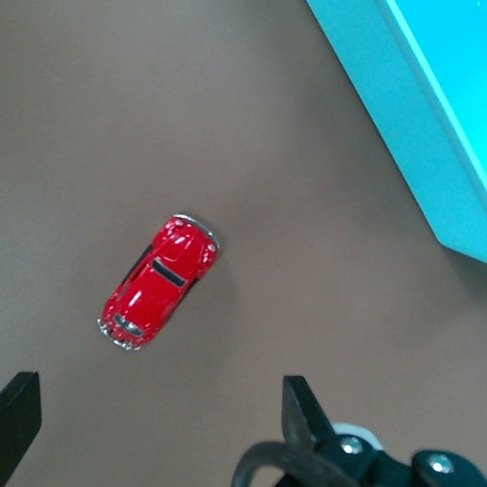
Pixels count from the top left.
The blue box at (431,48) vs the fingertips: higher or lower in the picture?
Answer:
Higher.
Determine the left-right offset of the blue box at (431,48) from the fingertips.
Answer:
7.4 inches right.
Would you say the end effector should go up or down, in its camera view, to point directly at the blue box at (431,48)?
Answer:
Up.
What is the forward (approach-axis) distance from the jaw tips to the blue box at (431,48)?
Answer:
About 6.0 inches.
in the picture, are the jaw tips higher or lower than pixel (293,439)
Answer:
Higher.
